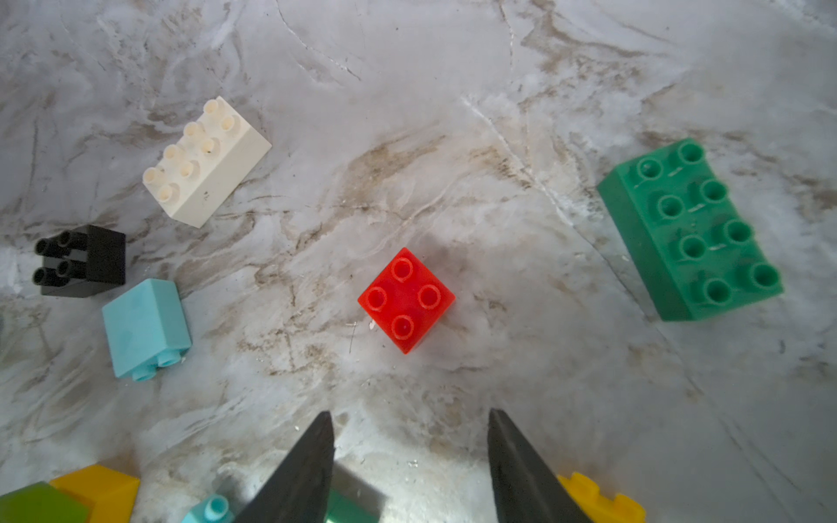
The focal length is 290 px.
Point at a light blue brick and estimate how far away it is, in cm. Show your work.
Pixel: (149, 340)
Opposite edges: (134, 287), (156, 370)
Size in pixels = sqrt((156 - 134)**2 + (370 - 287)**2) = 86 px
Actual size ~ 4.4 cm
Distance = focal length * actual size / size in pixels = 290 * 4.4 / 86 = 14.8 cm
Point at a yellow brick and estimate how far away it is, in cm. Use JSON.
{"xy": [106, 489], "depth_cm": 14.2}
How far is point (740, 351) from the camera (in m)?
0.120
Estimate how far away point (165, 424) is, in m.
0.156
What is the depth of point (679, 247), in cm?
10.9
